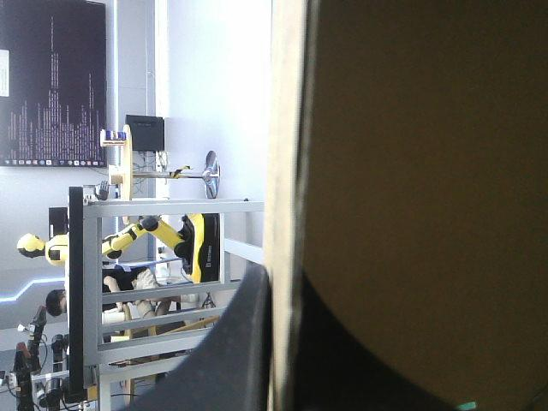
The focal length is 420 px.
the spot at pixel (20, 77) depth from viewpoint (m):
5.18
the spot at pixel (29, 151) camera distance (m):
5.18
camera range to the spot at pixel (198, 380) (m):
0.07
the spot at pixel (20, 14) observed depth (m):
5.23
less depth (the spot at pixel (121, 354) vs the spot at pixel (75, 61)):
spot at pixel (121, 354)
